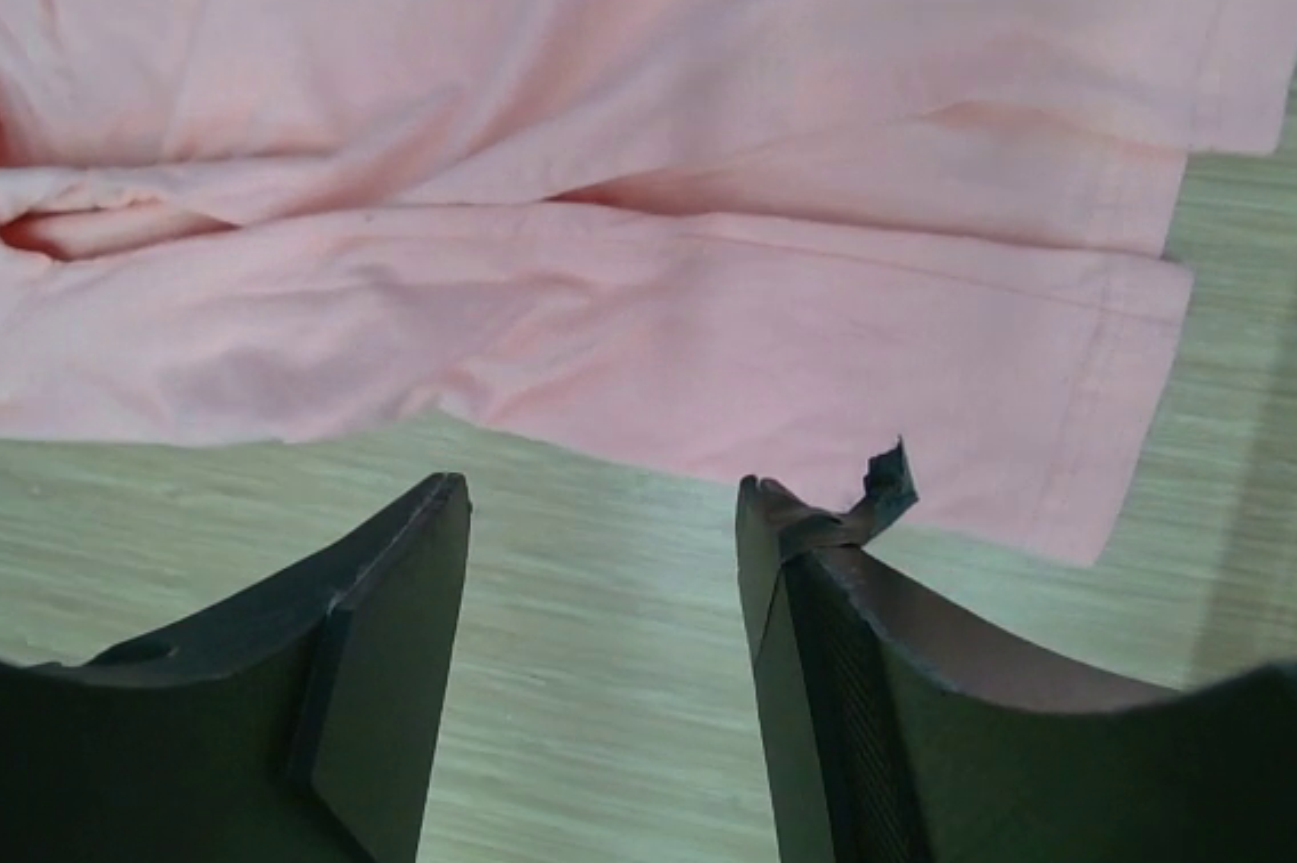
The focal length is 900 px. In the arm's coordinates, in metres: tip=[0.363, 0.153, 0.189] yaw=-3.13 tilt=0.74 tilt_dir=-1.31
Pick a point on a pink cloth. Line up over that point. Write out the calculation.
Pink cloth: at (720, 158)
Where the gripper would land: (712, 359)
Gap right in the image ≈ 0.001 m
Gap up in the image ≈ 0.068 m
Image right, in the arm's axes = (cos(yaw), sin(yaw)) = (cos(-3.13), sin(-3.13)) = (-1.000, -0.012)
Image up, in the arm's axes = (-sin(yaw), cos(yaw)) = (0.012, -1.000)
Move = gap right · image right + gap up · image up = 0.001 · (-1.000, -0.012) + 0.068 · (0.012, -1.000) = (0.000, -0.068) m
Goal = tip + move = (0.363, 0.153) + (0.000, -0.068) = (0.363, 0.085) m
Distance to move = √(0.000² + (-0.068)²) = 0.068 m
Lined up before moving (within 0.02 m)? 0.068 ≥ 0.02, so no
